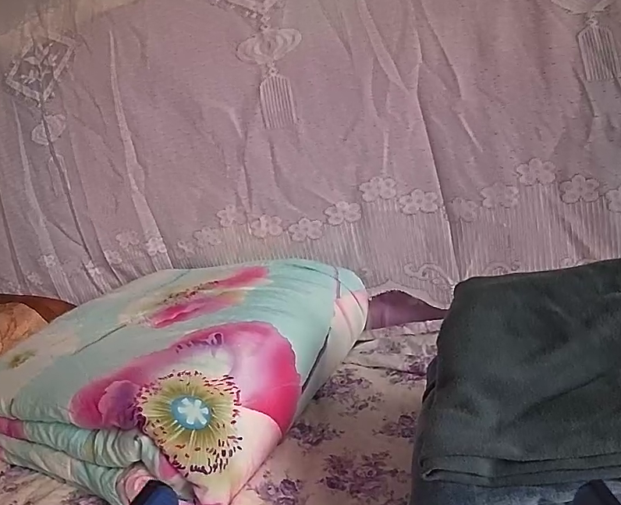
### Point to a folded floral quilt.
(176, 372)

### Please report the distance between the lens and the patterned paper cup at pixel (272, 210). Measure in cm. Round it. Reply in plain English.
I don't see a patterned paper cup.

